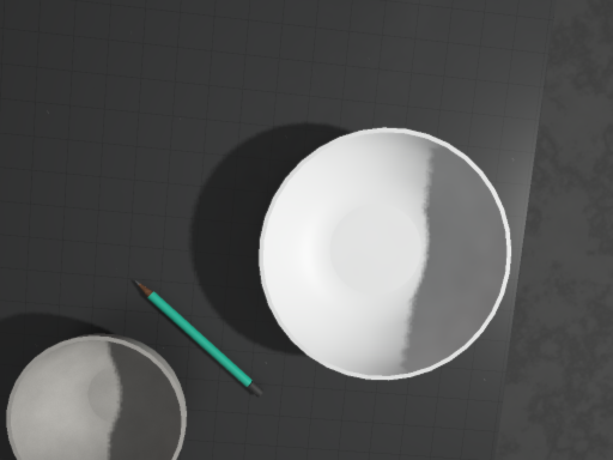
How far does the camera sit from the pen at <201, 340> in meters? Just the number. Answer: 0.383
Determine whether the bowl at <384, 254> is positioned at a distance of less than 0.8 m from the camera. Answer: Yes
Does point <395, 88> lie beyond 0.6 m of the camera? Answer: No
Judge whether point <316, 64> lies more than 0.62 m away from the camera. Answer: No
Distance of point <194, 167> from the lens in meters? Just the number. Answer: 0.378
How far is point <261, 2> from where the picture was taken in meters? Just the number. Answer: 0.370
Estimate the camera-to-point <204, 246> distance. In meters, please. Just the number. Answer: 0.384
